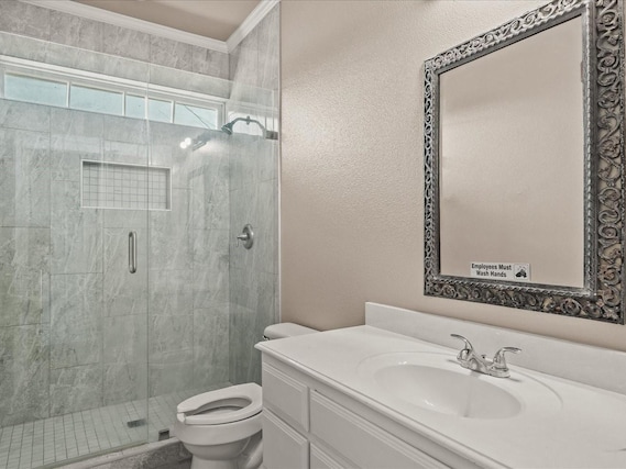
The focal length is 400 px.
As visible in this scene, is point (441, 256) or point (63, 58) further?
point (63, 58)

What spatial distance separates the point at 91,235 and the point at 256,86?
1365 mm

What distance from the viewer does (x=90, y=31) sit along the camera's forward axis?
107 inches

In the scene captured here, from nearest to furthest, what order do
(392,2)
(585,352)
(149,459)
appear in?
(585,352) < (392,2) < (149,459)

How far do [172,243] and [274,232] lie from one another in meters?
0.60

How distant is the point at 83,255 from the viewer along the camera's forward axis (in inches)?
87.2

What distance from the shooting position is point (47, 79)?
2.08 m

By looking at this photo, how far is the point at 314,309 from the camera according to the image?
2074mm

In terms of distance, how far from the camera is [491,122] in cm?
119

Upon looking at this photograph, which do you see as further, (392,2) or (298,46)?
(298,46)

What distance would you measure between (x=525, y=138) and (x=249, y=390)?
1.72m

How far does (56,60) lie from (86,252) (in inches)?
40.1

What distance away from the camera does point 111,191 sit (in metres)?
2.22

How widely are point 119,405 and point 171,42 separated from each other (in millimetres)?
2471

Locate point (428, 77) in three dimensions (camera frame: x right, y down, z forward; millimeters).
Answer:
(398, -542, 1382)

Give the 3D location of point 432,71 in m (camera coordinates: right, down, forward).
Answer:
(0.41, -0.55, 1.37)

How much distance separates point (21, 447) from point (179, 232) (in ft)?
4.25

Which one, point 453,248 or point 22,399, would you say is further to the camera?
point 22,399

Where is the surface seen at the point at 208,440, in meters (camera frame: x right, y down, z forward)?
(-0.44, 0.88, 1.72)

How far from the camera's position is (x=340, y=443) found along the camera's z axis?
0.97 metres

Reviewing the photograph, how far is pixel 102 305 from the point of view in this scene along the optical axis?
223cm

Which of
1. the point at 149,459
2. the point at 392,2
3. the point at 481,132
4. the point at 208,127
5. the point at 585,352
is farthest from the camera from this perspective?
the point at 208,127

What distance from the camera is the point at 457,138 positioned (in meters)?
1.29
